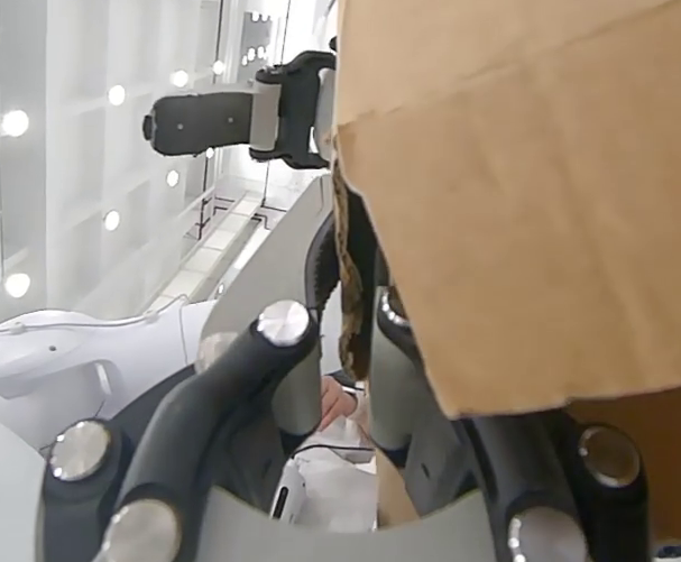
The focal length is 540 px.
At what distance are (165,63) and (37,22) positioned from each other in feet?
5.754

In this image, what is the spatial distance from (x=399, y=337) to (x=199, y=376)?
0.030 meters

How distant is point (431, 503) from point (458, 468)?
0.037ft

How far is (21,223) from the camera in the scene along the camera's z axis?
459.4 cm

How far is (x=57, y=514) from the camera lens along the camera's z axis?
0.233ft

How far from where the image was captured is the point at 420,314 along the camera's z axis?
0.066 meters

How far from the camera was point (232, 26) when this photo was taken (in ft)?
21.469

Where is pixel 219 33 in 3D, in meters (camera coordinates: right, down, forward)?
(-1.640, -3.254, 6.617)

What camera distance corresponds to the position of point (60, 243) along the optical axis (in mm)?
4978

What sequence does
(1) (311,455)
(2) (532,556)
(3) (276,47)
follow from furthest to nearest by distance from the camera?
1. (3) (276,47)
2. (1) (311,455)
3. (2) (532,556)

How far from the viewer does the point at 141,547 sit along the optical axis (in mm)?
64

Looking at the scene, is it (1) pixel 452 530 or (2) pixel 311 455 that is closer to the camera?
(1) pixel 452 530

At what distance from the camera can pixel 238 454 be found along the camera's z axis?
81 millimetres

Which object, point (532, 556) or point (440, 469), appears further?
point (440, 469)

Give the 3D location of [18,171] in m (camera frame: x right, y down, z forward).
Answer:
(-2.718, -0.923, 4.469)

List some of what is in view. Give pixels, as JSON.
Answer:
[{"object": "carton", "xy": [677, 108]}]

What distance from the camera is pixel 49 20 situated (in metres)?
4.199

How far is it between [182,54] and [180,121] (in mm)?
6682
